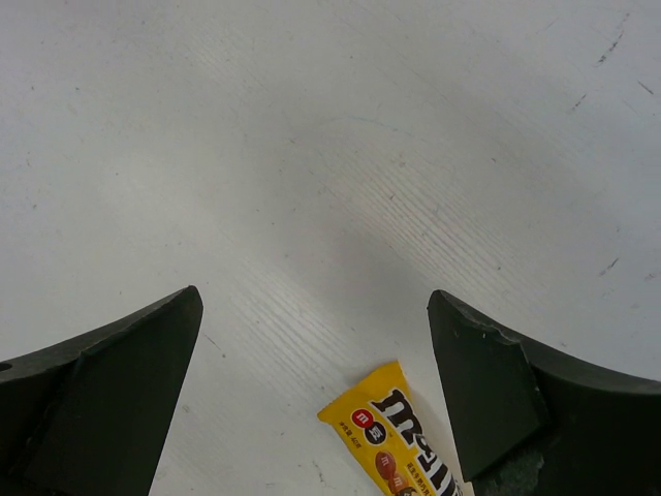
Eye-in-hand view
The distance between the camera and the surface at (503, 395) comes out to 8.8 cm.
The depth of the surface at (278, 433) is 27.8 cm.
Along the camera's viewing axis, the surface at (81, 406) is 7.9 cm out.
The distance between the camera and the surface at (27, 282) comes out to 30.4 cm.
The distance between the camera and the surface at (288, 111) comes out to 27.5 cm.
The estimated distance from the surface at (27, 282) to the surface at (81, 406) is 29.0 cm.
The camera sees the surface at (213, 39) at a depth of 28.3 cm.
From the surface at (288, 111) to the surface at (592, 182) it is 20.0 cm.
